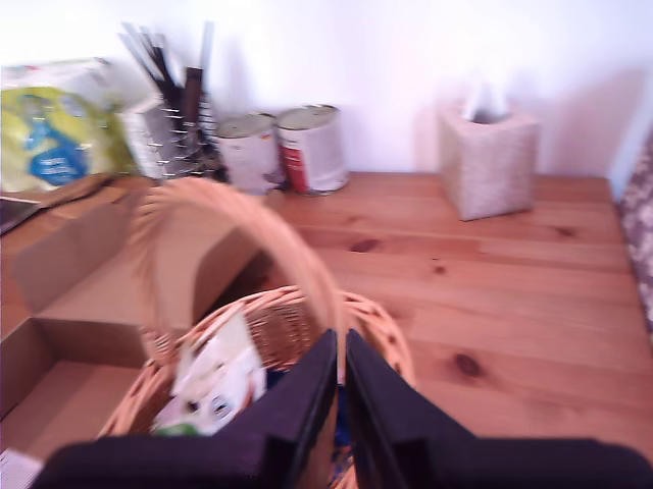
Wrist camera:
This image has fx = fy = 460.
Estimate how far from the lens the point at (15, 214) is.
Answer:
Approximately 83 centimetres.
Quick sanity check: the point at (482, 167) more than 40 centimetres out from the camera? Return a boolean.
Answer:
True
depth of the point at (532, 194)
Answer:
Approximately 61 centimetres.
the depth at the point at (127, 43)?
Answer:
Approximately 80 centimetres.
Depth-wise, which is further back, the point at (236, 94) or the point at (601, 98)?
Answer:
The point at (236, 94).
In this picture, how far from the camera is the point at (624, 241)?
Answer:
Approximately 54 centimetres.
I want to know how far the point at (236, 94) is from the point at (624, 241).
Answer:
Approximately 62 centimetres.
